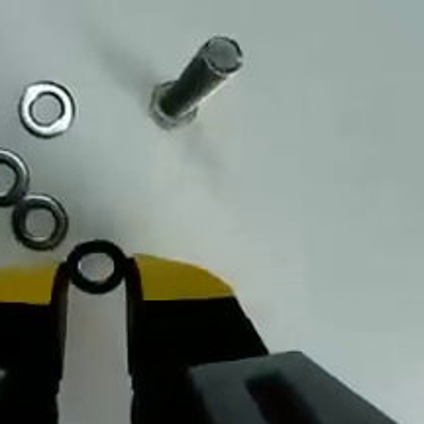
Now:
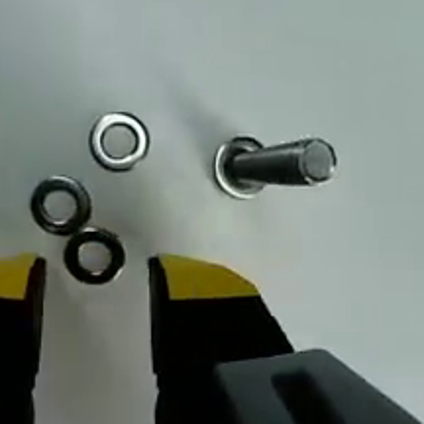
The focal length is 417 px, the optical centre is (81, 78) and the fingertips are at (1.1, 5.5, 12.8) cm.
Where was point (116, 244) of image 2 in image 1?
[59, 209]
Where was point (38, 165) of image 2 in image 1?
out of view
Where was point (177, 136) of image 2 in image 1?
[104, 85]
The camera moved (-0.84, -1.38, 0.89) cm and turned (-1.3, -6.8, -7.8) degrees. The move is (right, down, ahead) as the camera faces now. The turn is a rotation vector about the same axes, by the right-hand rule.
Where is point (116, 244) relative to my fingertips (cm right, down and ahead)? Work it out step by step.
Match in image 1: (59, 209)
Lens distortion: too large to triangulate
Depth ≈ 12.6 cm
Right of the camera ≈ 1.1 cm
Down from the camera ≈ 5.4 cm
From the fingertips = (right, down, depth) - fingertips = (1.1, 5.4, 12.6) - (1.1, 5.5, 12.8) = (0.0, -0.1, -0.2) cm
Is that point where the fingertips would close? yes
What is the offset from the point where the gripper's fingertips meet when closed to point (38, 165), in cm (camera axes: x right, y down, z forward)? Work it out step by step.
Match in image 1: out of view, so can't triangulate
Depth ≈ 13.5 cm
Right of the camera = (x - centre x) × depth / focal length = (38 - 81) × 13.5 / 417 = -1.4 cm
Down from the camera = (y - centre y) × depth / focal length = (165 - 78) × 13.5 / 417 = 2.8 cm
From the fingertips = (right, down, depth) - fingertips = (-1.4, 2.8, 13.5) - (1.1, 5.5, 12.8) = (-2.5, -2.7, 0.7) cm
Is that point where the fingertips would close? no
